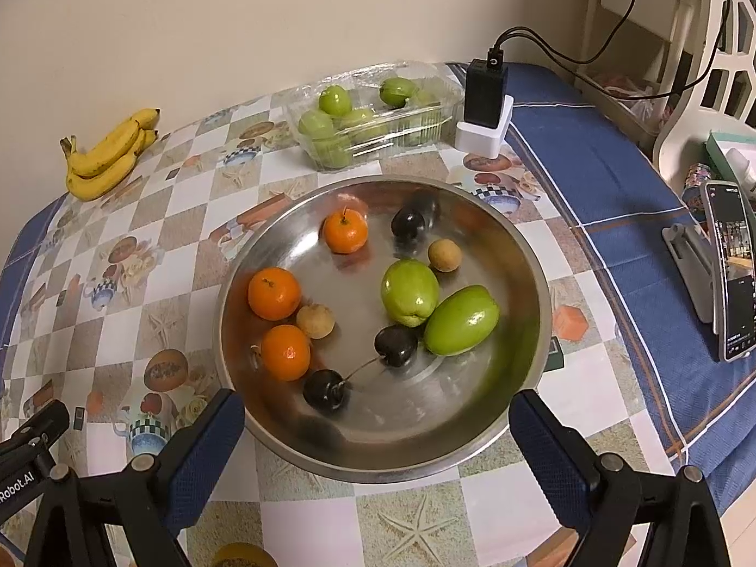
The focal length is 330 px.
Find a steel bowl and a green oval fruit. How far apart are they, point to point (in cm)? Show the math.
Steel bowl: pixel (410, 422), depth: about 20.4 cm
Green oval fruit: pixel (464, 319), depth: about 20.0 cm
Offset across the image: about 7.5 cm
Depth offset = 20.4 - 20.0 = 0.4 cm
Total distance = sqrt(offset across the image^2 + depth offset^2) = sqrt(7.5^2 + 0.4^2) = 7.5 cm
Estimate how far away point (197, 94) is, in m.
0.431
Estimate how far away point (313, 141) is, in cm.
29.3
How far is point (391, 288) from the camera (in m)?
0.218
